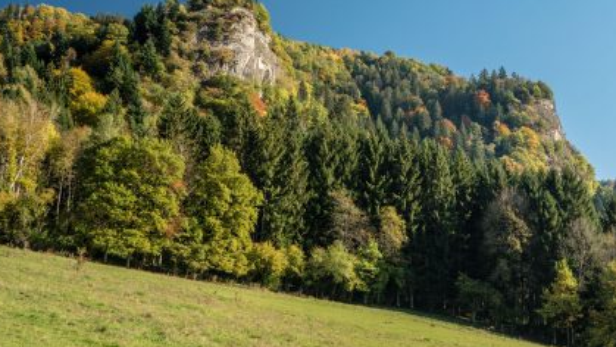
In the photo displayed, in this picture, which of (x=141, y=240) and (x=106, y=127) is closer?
(x=141, y=240)

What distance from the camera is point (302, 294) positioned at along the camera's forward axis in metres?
75.5

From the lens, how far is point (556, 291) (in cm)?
7363

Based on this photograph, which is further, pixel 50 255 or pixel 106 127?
pixel 106 127

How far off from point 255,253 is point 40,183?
31262 mm

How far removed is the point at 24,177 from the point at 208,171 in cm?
2451

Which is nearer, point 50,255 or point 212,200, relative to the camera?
point 50,255

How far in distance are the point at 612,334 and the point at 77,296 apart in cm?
6351

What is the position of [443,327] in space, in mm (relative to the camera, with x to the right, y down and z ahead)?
(15651, 17747, 64088)

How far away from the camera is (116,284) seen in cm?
4445

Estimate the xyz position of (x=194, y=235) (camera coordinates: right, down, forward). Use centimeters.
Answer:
(-1348, 751, 6966)

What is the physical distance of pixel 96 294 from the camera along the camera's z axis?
36.5m

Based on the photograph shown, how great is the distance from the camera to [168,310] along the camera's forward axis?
3579 cm

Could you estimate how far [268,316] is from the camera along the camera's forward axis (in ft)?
143

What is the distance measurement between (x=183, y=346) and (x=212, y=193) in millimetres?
47605

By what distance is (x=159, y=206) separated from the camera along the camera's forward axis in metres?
70.2

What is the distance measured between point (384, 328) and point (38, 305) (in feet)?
103

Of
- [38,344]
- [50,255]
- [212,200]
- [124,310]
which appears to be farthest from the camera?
[212,200]

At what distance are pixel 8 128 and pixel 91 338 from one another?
61.7 metres

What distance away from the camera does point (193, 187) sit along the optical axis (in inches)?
2948

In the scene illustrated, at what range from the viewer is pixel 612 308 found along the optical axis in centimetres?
6952

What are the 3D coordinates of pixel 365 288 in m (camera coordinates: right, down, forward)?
(8.11, 16.13, 78.56)

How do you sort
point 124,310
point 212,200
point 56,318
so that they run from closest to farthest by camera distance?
point 56,318
point 124,310
point 212,200
